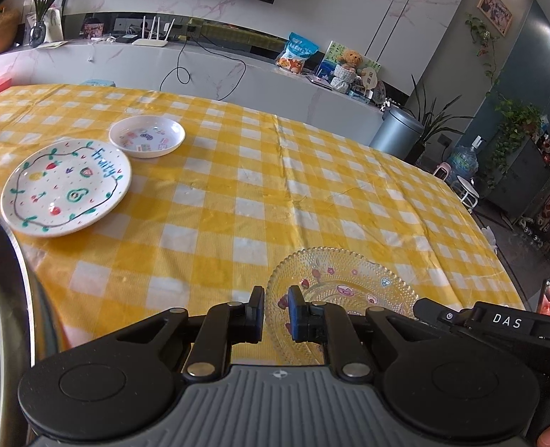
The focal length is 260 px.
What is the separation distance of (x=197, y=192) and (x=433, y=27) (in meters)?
2.028

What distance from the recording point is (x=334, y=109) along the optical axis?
1438mm

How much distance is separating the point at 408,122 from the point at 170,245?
4.963ft

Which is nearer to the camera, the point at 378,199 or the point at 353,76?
the point at 378,199

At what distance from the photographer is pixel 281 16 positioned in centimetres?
120.2

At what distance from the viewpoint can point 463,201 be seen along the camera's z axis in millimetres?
1686

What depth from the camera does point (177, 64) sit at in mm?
1143

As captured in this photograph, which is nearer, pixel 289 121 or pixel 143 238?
pixel 143 238

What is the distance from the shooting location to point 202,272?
0.638ft

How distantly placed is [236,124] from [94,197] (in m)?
0.256

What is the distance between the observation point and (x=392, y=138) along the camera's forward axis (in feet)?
4.575

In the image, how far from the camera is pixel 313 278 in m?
0.181

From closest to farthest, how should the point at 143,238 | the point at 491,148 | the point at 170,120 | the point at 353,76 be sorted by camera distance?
the point at 143,238, the point at 170,120, the point at 353,76, the point at 491,148

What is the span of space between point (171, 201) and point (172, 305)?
0.105 metres

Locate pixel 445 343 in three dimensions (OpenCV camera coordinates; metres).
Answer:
(0.052, 0.036, 0.062)

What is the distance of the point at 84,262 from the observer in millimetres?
159

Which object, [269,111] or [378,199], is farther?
[269,111]

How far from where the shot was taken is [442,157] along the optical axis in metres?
2.023

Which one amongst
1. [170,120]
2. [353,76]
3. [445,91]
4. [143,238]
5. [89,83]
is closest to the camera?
[143,238]

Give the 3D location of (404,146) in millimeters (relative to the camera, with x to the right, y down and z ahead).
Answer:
(770, -464, 1395)

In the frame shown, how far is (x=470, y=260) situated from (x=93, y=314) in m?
0.516

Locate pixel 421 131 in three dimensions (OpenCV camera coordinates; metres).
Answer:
(0.857, -0.546, 1.322)

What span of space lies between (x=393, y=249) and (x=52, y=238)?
14.04 inches
